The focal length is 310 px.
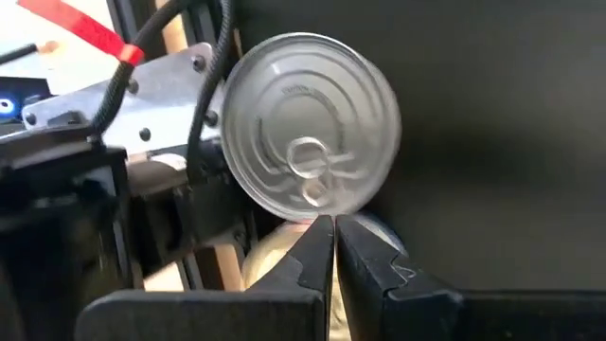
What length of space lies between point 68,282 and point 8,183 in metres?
0.029

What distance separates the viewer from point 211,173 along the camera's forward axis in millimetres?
164

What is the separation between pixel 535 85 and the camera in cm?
13.4

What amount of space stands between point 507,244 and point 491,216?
0.017m

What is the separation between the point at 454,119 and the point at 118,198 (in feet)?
0.507

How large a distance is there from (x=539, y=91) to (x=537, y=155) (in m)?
0.029

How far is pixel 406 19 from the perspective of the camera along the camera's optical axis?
0.148 metres

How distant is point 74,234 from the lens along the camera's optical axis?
3.21 inches

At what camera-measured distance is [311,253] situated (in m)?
0.074

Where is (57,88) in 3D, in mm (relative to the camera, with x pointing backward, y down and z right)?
(-252, -71, -206)

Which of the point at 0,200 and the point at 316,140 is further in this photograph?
the point at 316,140

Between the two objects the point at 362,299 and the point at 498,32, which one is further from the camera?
the point at 498,32

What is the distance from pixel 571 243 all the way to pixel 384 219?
87 millimetres

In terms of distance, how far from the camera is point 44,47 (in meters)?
0.250

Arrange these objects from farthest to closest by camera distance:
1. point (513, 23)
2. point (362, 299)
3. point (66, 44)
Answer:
point (66, 44) → point (513, 23) → point (362, 299)

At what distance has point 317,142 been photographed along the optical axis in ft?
0.463

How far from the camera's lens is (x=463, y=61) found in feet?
0.468

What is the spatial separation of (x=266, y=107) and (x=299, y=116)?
0.66 inches

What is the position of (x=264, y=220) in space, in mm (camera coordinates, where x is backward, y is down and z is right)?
(-185, 28, -25)

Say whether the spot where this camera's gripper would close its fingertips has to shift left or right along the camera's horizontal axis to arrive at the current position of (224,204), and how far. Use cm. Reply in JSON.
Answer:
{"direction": "left", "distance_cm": 5.3}

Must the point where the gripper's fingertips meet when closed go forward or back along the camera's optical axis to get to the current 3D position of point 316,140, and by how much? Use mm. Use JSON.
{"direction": "forward", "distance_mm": 32}

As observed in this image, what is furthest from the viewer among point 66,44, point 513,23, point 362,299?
point 66,44

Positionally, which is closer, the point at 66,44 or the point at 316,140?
the point at 316,140

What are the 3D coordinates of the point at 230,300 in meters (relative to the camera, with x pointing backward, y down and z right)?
(-0.034, 0.014, -0.008)

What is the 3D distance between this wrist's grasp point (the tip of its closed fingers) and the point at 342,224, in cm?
1.6

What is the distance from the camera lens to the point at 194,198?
0.467ft

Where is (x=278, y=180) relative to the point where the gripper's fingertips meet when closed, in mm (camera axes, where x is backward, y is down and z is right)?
(-38, -16, -23)
